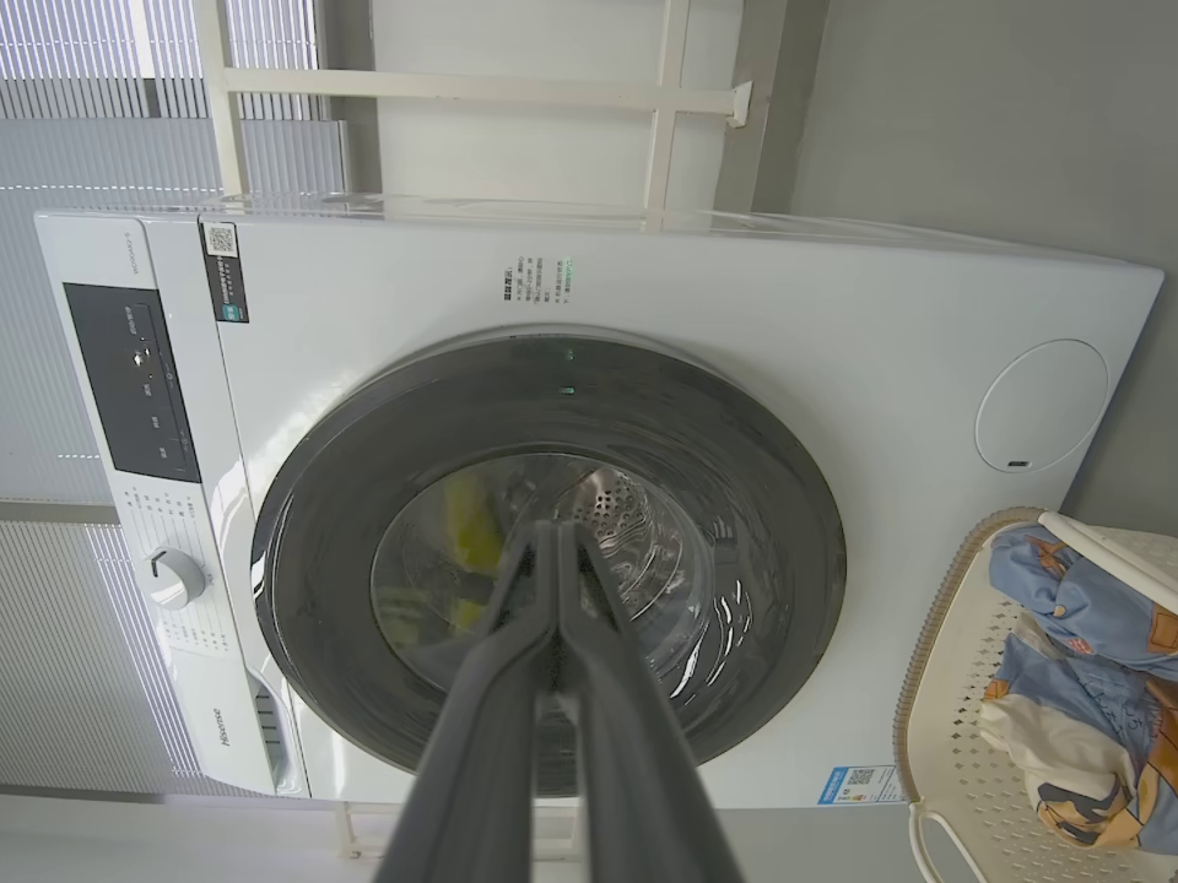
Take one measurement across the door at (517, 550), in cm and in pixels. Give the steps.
Real size ~ 42.8 cm
Opposite edges: (251, 557), (843, 542)
Size in pixels = sqrt((843 - 251)**2 + (557 - 542)**2) = 592 px
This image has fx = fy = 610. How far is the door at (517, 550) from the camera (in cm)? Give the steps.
Distance from the camera = focal length * real size / size in pixels = 610 * 42.8 / 592 = 44.1 cm
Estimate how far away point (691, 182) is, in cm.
121.7
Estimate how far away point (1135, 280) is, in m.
0.41
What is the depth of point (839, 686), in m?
0.56
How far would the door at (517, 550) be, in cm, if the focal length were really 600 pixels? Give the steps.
Distance from the camera = focal length * real size / size in pixels = 600 * 42.8 / 592 = 43.4 cm
